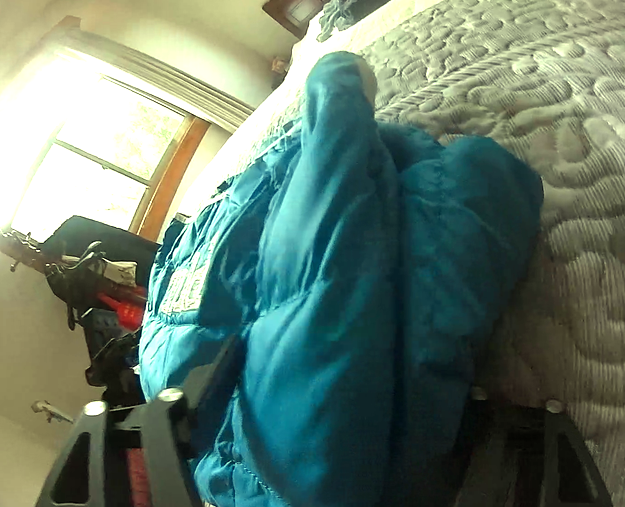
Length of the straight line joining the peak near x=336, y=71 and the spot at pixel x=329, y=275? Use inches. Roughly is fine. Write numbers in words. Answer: Three inches
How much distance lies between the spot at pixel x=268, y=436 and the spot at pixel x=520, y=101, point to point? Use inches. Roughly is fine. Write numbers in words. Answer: Seven inches
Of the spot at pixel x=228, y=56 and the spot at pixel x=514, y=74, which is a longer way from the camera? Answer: The spot at pixel x=228, y=56
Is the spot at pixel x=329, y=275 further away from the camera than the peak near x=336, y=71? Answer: No
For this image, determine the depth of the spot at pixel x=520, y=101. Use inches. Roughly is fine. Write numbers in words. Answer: Four inches
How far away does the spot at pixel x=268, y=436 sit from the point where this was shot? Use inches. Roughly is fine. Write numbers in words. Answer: Three inches
